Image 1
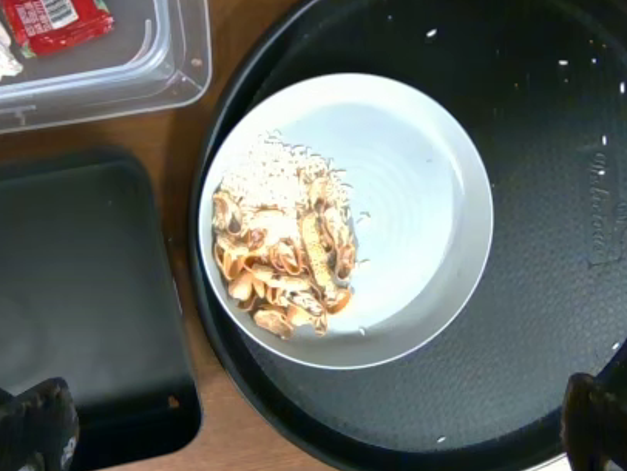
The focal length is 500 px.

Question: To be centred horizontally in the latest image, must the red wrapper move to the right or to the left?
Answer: right

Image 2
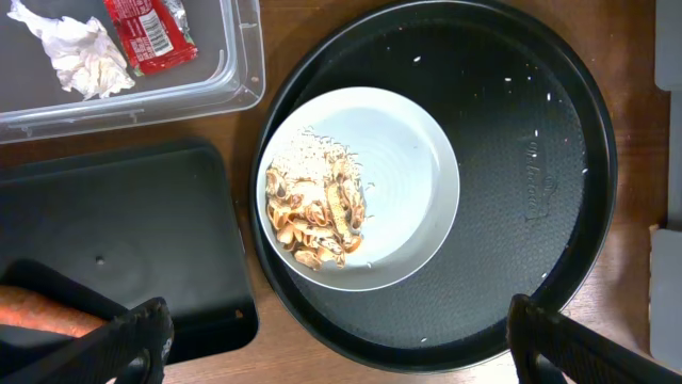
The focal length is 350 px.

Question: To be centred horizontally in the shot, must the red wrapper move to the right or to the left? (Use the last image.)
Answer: right

